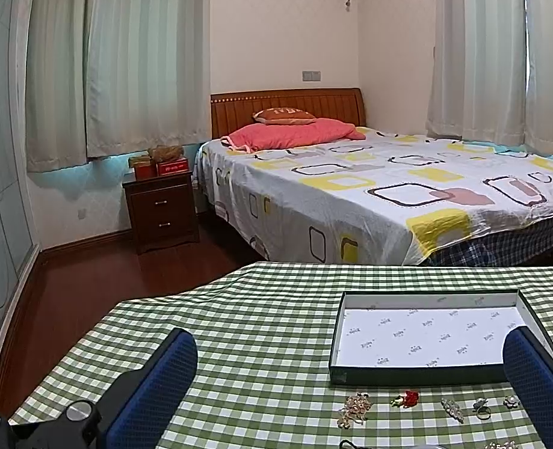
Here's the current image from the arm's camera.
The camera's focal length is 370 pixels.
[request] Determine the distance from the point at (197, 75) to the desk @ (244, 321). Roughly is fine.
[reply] Around 2.2 m, point to point.
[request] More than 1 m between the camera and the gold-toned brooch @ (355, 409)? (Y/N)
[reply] N.
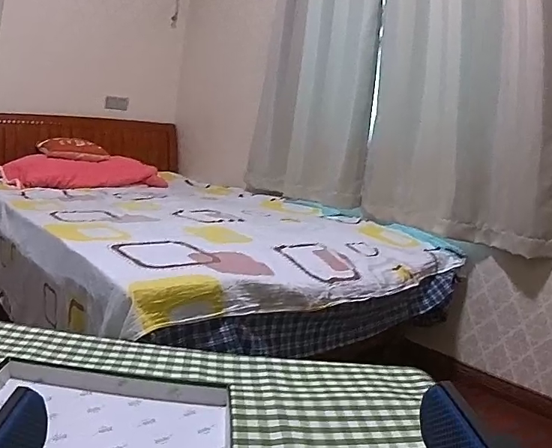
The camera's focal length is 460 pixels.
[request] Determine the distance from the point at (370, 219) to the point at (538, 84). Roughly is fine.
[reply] Around 1.0 m, point to point.
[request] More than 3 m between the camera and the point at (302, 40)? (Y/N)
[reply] N.
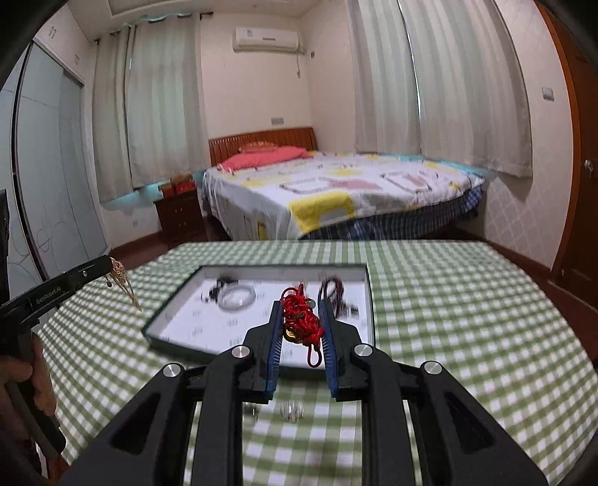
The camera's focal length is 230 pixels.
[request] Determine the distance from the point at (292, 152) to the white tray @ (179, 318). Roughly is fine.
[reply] Around 2.2 m, point to point.
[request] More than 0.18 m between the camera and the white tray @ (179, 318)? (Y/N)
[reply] Y.
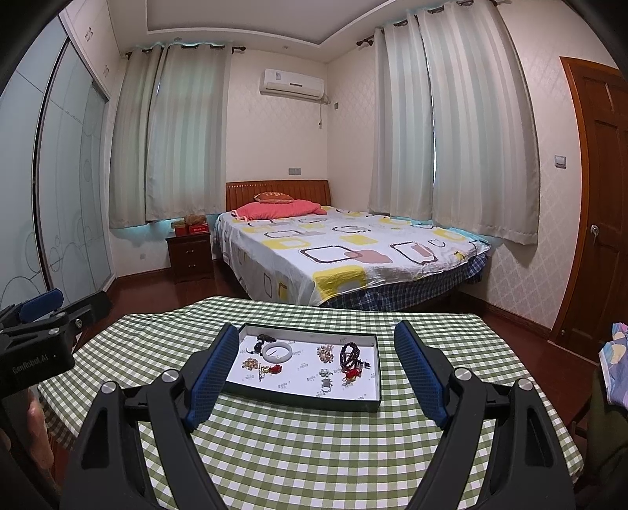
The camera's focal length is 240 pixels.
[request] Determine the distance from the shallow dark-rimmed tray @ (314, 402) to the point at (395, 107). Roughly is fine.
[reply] Around 2.3 m, point to point.
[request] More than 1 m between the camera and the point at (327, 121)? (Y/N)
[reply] Y.
